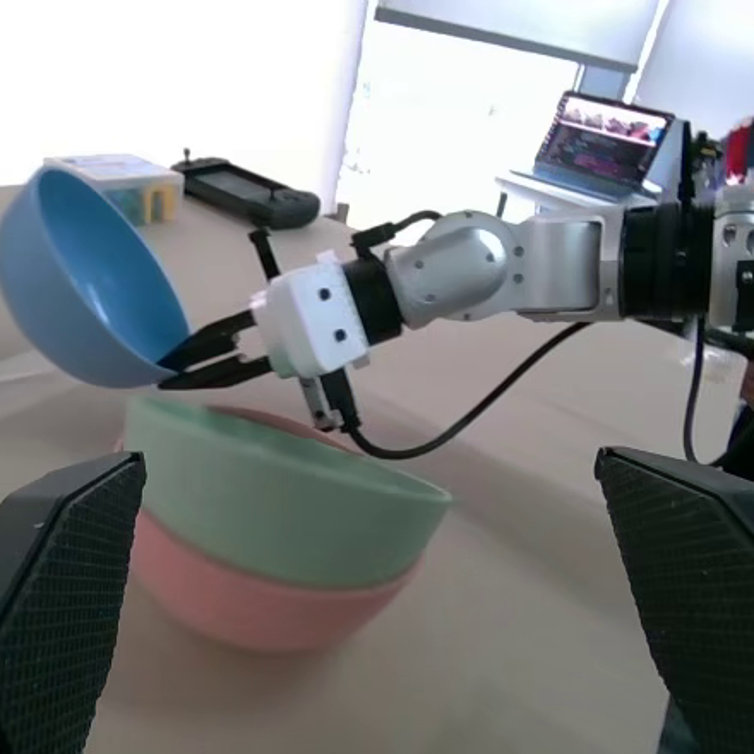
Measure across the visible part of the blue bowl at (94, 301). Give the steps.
True size ≈ 11.4 cm
Edges: (16, 197), (155, 382)
Size in the image = √((155 - 16)² + (382 - 197)²) = 231 px
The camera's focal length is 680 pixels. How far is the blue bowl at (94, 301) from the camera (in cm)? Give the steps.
Distance from the camera = focal length × true size / size in the image = 680 × 11.4 / 231 = 33.6 cm
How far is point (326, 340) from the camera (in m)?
0.328
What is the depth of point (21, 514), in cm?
7.5
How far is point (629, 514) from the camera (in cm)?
9.4
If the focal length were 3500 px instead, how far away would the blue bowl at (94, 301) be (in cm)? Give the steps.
Distance from the camera = focal length × true size / size in the image = 3500 × 11.4 / 231 = 172.7 cm
